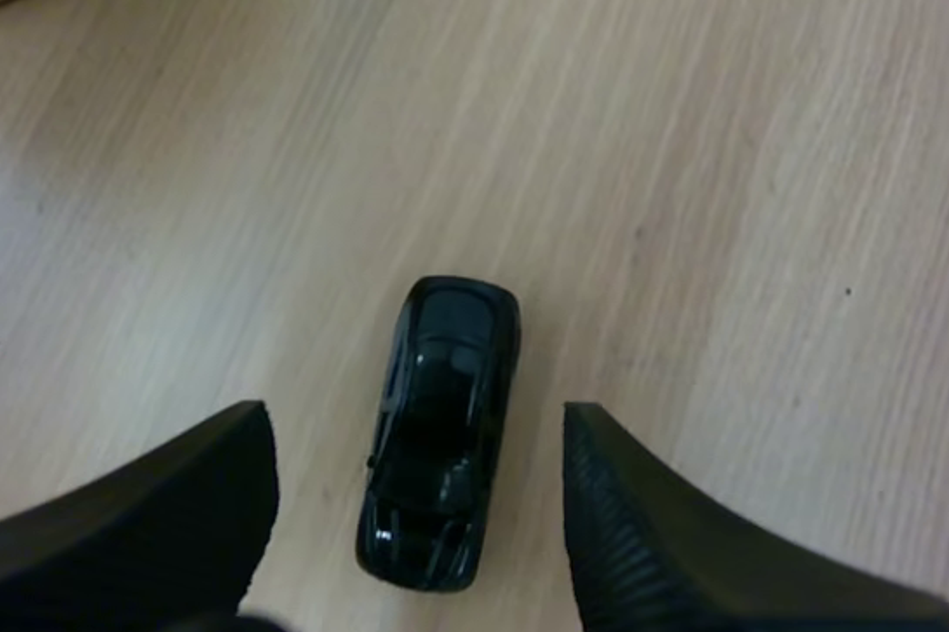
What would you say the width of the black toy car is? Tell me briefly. The black toy car measures 2.7 cm across.
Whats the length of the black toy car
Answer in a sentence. Lengthwise, the black toy car comes in at around 6.5 cm.
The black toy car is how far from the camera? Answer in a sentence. By my estimate, the black toy car is 14.1 cm from the camera.
